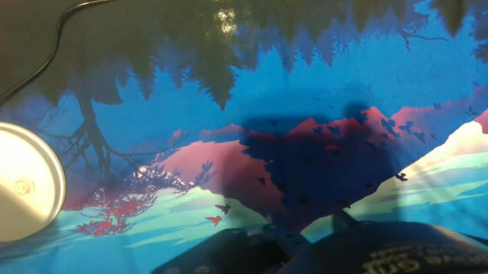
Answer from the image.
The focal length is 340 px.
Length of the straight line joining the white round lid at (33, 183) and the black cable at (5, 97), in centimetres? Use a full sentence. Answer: As the crow flies, the white round lid at (33, 183) to the black cable at (5, 97) is 10.6 cm.
